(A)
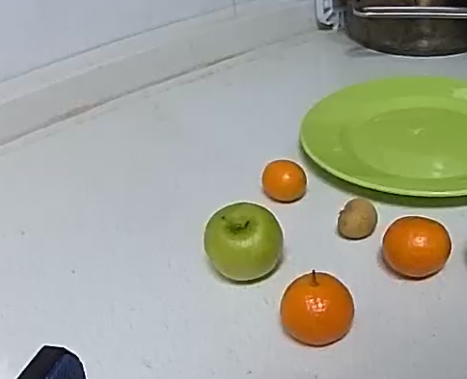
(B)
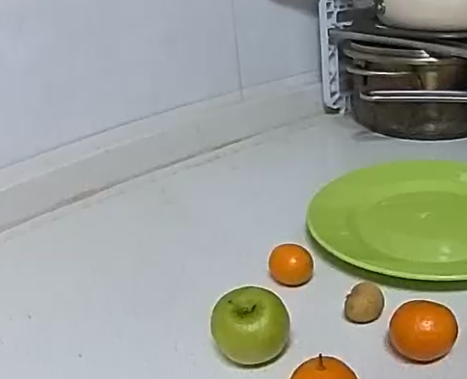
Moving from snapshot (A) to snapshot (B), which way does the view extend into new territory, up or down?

up

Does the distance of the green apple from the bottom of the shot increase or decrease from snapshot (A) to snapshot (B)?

decrease

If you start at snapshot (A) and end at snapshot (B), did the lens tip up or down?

up

